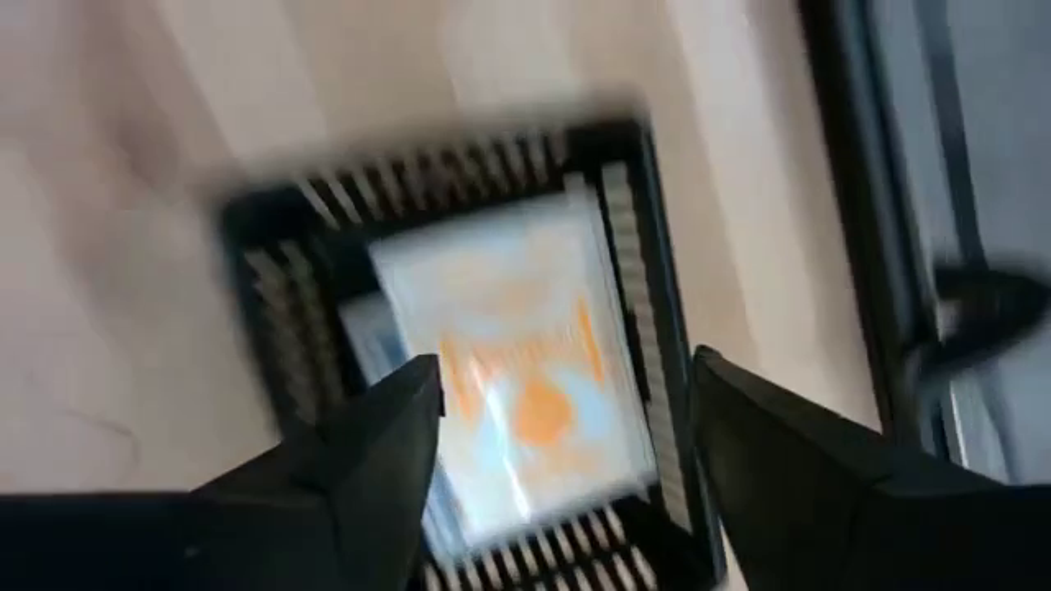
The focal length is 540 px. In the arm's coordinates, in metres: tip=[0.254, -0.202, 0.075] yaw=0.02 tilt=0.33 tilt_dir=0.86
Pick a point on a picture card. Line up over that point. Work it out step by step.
Picture card: at (518, 386)
Going straight down, the gripper lands at: (515, 332)
Error right in the image ≈ 0.002 m
Error up in the image ≈ -0.017 m
Image right, in the arm's axes = (cos(yaw), sin(yaw)) = (cos(0.02), sin(0.02)) = (1.000, 0.020)
Image up, in the arm's axes = (-sin(yaw), cos(yaw)) = (-0.020, 1.000)
Move = error right × image right + error up × image up = 0.002 × (1.000, 0.020) + (-0.017) × (-0.020, 1.000) = (0.002, -0.017) m
New position = tip + move = (0.254, -0.202) + (0.002, -0.017) = (0.256, -0.219) m
Length of the move = √(0.002² + (-0.017)²) = 0.017 m
Lined up before moving (within 0.02 m)? 0.017 < 0.02, so yes
